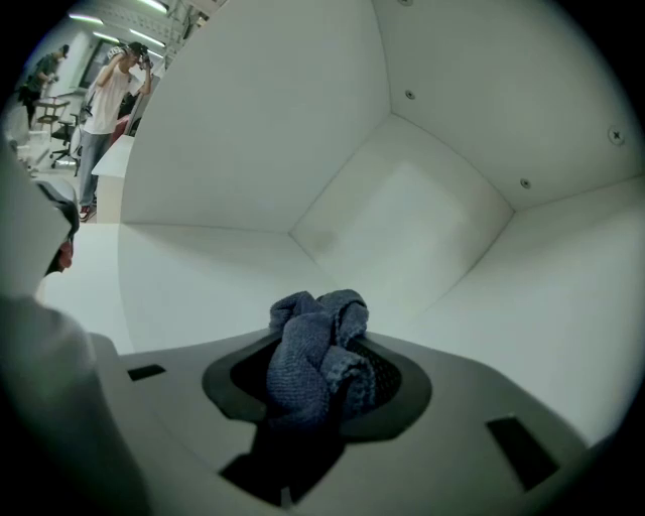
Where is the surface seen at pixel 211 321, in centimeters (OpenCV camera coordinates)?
(-8.0, 4.8, 9.1)

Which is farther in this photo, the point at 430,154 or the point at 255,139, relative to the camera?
the point at 430,154

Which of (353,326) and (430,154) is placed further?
(430,154)

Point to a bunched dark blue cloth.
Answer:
(312, 347)

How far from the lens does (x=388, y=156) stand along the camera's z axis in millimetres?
198

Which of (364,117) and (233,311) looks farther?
(364,117)

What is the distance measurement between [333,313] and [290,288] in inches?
3.78

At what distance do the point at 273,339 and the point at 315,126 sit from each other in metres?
0.20

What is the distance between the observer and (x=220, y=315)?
0.326ft

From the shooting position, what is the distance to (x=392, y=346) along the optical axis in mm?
72

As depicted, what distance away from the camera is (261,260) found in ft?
0.59

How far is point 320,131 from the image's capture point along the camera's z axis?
14.9cm

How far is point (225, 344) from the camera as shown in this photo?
7.0 centimetres

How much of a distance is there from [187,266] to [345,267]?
20.6 centimetres

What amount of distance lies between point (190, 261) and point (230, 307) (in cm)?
5.3

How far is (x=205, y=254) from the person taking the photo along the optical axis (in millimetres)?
123

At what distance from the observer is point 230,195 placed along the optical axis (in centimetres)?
13.7

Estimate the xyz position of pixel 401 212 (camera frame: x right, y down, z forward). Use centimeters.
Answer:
(11.5, -6.2, 20.0)

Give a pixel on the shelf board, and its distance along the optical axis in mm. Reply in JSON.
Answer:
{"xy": [211, 283], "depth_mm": 111}
